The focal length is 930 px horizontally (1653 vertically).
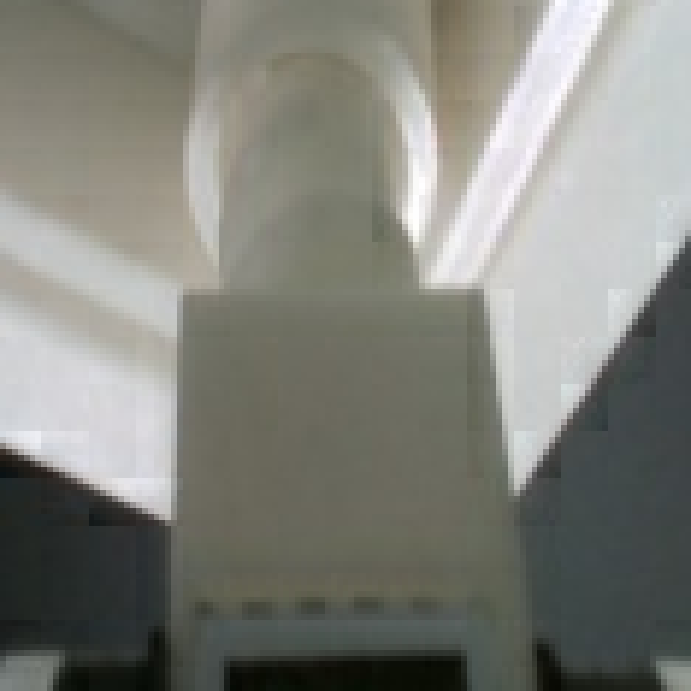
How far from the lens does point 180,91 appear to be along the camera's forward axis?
0.14 m

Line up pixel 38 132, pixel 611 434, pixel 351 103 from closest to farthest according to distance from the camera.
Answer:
1. pixel 351 103
2. pixel 38 132
3. pixel 611 434

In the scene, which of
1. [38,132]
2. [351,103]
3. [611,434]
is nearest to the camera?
[351,103]

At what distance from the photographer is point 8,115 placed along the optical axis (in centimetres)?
11.9

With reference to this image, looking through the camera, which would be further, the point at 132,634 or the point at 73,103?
the point at 132,634

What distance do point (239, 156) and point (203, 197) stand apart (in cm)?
1.6

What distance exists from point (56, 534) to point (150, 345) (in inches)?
3.37

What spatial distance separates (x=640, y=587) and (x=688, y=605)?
1.1 centimetres

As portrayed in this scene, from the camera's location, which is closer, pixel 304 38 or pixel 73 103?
pixel 304 38

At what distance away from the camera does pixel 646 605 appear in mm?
217

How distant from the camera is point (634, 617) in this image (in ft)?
0.72

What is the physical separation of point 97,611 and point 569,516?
0.351 feet

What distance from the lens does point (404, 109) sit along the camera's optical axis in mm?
107

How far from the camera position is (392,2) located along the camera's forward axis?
0.354 ft

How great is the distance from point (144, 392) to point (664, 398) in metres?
0.11

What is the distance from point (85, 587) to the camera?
0.21 metres

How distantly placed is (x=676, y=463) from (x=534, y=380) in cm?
7.4

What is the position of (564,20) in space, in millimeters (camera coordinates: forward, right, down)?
(107, 25, -21)

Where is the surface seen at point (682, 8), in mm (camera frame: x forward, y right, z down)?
(106, 38, -21)

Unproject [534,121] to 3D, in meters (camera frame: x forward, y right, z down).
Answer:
(0.113, 0.023, -0.015)

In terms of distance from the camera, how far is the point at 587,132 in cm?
11.3

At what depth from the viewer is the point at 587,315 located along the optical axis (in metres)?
0.13
